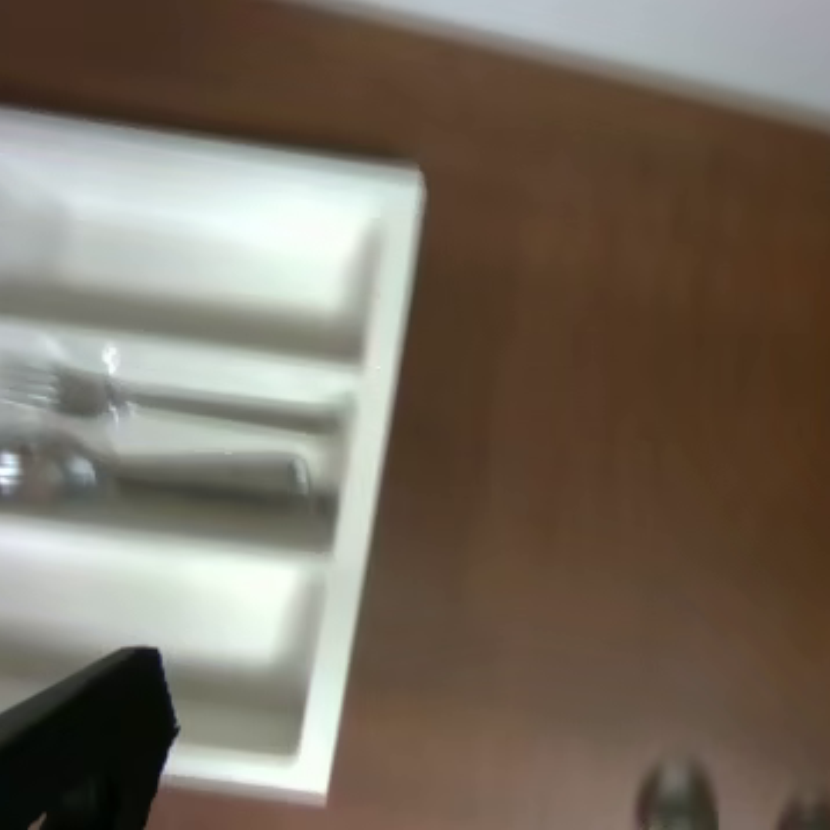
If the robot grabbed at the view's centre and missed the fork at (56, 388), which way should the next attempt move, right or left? Left
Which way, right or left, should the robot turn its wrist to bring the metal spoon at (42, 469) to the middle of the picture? Left
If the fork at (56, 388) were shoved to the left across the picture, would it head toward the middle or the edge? The edge
